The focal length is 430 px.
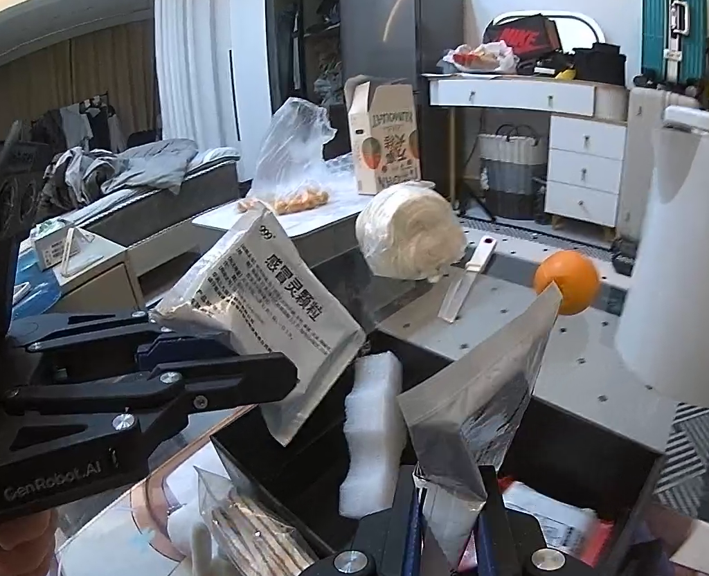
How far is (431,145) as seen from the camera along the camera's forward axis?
87.75 inches

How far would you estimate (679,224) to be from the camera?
0.234 m

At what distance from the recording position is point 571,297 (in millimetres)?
355

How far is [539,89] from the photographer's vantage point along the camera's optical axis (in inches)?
63.73

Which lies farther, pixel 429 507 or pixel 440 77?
pixel 440 77

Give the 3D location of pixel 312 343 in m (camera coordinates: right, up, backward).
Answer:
(-0.018, -0.024, -0.184)

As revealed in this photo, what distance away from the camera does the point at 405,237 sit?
1.527 ft

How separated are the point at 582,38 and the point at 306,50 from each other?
1.705m

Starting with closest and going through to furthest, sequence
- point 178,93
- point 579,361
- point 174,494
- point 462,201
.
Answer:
point 174,494
point 579,361
point 462,201
point 178,93

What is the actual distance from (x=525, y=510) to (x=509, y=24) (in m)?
2.347

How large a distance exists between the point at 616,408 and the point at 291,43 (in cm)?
302.2

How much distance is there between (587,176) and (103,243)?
177.7cm

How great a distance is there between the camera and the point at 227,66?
3.056 meters

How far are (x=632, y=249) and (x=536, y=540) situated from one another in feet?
6.222

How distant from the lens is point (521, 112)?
198.5 cm

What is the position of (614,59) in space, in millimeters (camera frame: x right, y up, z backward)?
(1004, 1053, -1384)

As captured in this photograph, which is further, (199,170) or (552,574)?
(199,170)

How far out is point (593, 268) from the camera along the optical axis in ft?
1.183

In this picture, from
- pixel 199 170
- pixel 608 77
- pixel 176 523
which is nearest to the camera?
pixel 176 523

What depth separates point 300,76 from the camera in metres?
2.635

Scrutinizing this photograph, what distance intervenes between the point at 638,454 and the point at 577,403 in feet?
0.453

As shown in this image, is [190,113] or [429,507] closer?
[429,507]

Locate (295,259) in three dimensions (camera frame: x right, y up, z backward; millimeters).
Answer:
(-26, 13, -188)
